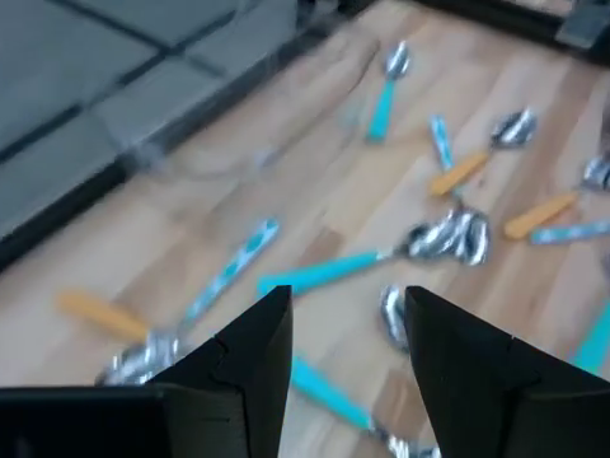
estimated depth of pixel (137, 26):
89 in
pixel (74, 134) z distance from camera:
69 in
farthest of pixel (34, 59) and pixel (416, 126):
pixel (34, 59)
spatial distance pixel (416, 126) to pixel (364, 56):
6 in
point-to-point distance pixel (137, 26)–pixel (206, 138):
86 in
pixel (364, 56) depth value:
23 in
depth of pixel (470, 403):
3 in
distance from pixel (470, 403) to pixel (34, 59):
101 in
